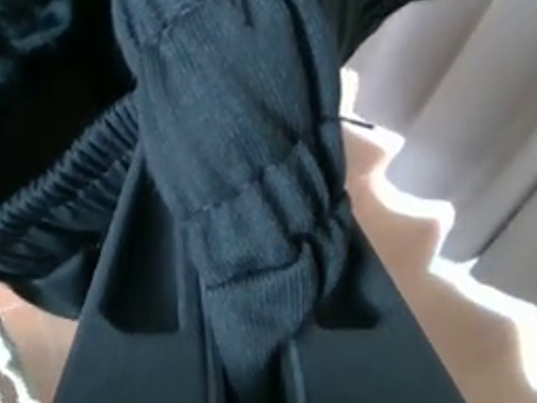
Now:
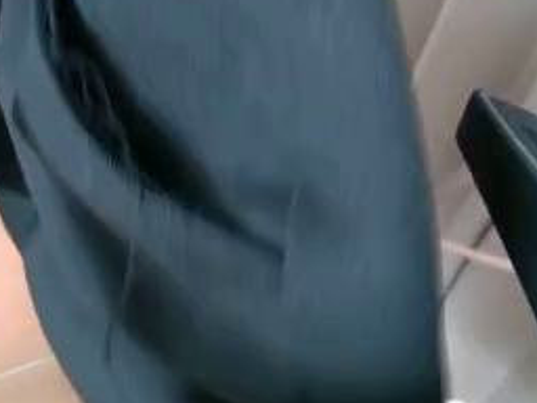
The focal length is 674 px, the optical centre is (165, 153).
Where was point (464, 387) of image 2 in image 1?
hidden
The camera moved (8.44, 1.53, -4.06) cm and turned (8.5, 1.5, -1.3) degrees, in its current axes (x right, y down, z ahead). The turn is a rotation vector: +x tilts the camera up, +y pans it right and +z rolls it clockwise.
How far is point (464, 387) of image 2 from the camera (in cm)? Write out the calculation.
In image 1: hidden, so can't triangulate
Depth by eye ≈ 121.3 cm
